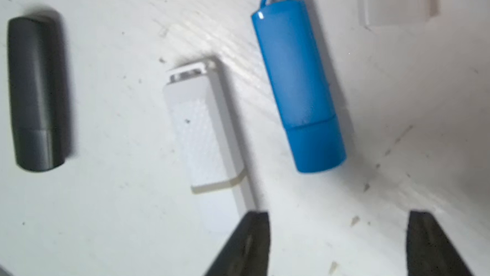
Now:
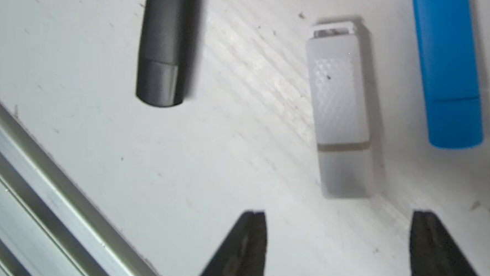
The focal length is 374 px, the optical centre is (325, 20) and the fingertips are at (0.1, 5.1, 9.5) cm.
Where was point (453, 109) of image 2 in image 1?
[310, 133]
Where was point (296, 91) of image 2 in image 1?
[170, 135]
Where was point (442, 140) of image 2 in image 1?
[305, 166]
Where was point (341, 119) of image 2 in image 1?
[207, 160]
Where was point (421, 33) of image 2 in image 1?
[268, 63]
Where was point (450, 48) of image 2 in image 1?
[297, 74]
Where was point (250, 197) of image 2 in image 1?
[148, 242]
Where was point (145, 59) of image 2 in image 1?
[19, 127]
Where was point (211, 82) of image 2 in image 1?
[90, 137]
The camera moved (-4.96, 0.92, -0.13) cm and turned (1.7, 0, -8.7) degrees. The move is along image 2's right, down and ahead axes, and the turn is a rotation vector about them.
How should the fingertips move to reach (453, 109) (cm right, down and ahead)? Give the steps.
Same point in image 1: (310, 133)
Lens distortion: small
Without the rotation = (310, 133) rotated by (-1.7, 0, 8.7) degrees = (292, 142)
Disparity in x = 292 − 453 = -161 px
Pixels from centre = 292 − 325 = -33 px
Depth = (focal length × move right − pixels from centre × move ahead) / disparity = (374 × (-4.96) − (-33) × (-0.13)) / (-161) = (-1855.04 − 4.29) / (-161) = -1859.33 / (-161) = 11.5 cm
Right of the camera ≈ 3.9 cm
Down from the camera ≈ 2.6 cm
From the fingertips = (right, down, depth) − fingertips = (3.9, 2.6, 11.5) − (0.1, 5.1, 9.5) = (3.8, -2.5, 2.0) cm
If I closed now, would that point be between the fingertips? no
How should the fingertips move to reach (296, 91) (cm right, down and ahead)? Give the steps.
Same point in image 1: (170, 135)
Lens distortion: small
Without the rotation = (170, 135) rotated by (-1.7, 0, 8.7) degrees = (152, 122)
Disparity in x = 152 − 296 = -144 px
Pixels from centre = 152 − 325 = -173 px
Depth = (focal length × move right − pixels from centre × move ahead) / disparity = (374 × (-4.96) − (-173) × (-0.13)) / (-144) = (-1855.04 − 22.49) / (-144) = -1877.53 / (-144) = 13.0 cm
Right of the camera ≈ -1.0 cm
Down from the camera ≈ 2.3 cm
From the fingertips = (right, down, depth) − fingertips = (-1.0, 2.3, 13.0) − (0.1, 5.1, 9.5) = (-1.1, -2.8, 3.5) cm
If I closed now, would that point be between the fingertips? no
